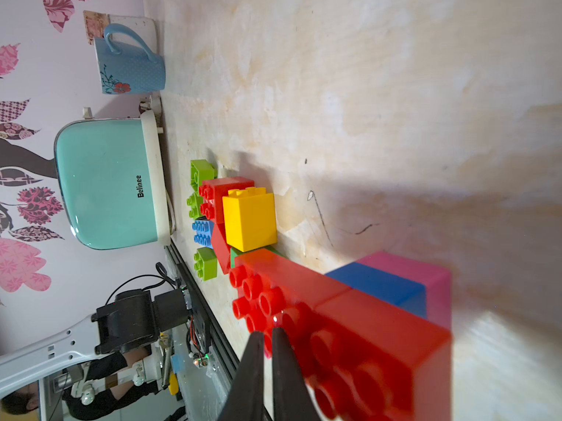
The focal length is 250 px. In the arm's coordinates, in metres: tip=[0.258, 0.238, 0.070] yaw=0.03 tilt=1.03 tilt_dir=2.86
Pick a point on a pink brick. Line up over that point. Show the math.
Pink brick: at (420, 274)
Where the gripper would land: (375, 294)
Offset right in the picture: about 0.025 m
Offset up in the picture: about 0.024 m
Picture right, in the arm's axes = (cos(yaw), sin(yaw)) = (cos(0.03), sin(0.03)) = (1.000, 0.030)
Picture up, in the arm's axes = (-sin(yaw), cos(yaw)) = (-0.030, 1.000)
Move = offset right * picture right + offset up * picture up = 0.025 * (1.000, 0.030) + 0.024 * (-0.030, 1.000) = (0.024, 0.025) m
Target = tip + move = (0.258, 0.238) + (0.024, 0.025) = (0.282, 0.263) m
Length of the move = sqrt(0.024^2 + 0.025^2) = 0.035 m
Lined up to begin with (within 0.02 m)? 0.035 >= 0.02, so no
